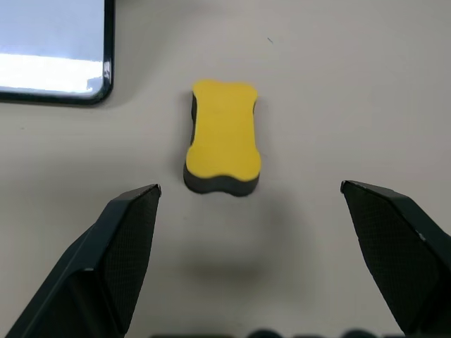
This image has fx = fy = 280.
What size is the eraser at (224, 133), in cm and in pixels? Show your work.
Actual span ≈ 5.6 cm
Opposite edges: (220, 191), (229, 82)
Apparent span = √((229 - 220)² + (191 - 82)²) = 109 px
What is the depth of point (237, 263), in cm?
12.2
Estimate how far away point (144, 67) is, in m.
0.154
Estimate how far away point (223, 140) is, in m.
0.128
